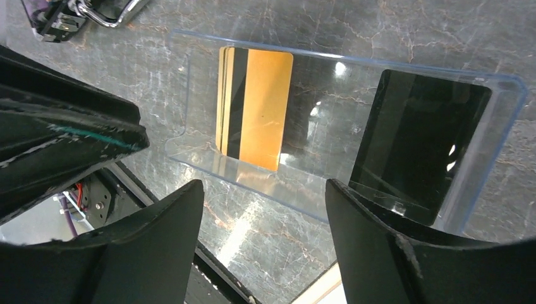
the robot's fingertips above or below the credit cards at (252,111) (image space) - below
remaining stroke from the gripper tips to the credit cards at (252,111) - 7.3 cm
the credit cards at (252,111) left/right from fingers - 1.0 cm to the left
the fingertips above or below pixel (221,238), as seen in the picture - above
